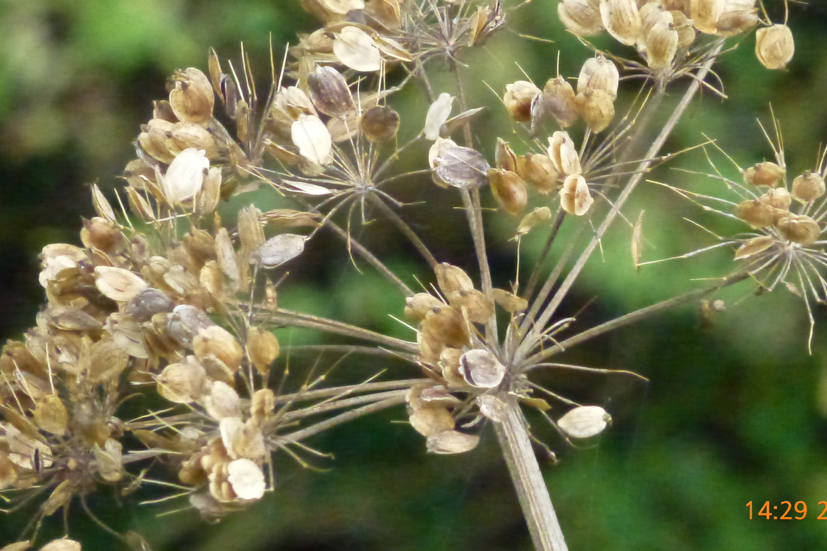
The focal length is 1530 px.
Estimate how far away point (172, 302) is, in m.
0.210
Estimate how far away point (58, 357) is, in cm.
22.3
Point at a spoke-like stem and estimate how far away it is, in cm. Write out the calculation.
Location: (619, 202)
Opposite edges: (520, 356), (723, 40)
Apparent size = sqrt((723 - 520)^2 + (356 - 40)^2) = 376 px
True size: about 5.5 cm
Depth = focal length * true size / apparent size = 1530 * 5.5 / 376 = 22.4 cm
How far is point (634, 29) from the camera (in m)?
0.220
